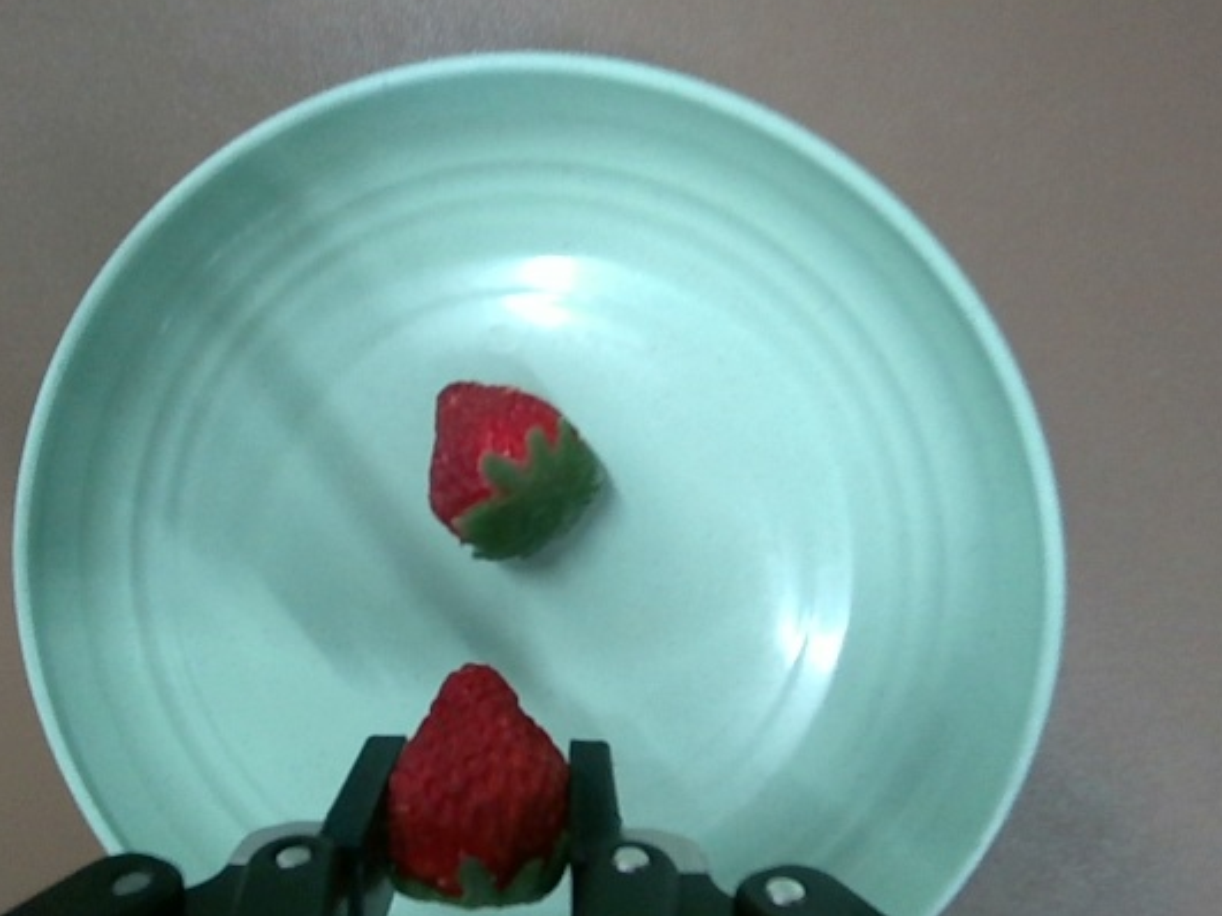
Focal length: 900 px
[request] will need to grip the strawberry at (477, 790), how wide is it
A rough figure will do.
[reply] roughly 3 cm
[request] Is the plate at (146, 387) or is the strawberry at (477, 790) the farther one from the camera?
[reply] The plate is deeper.
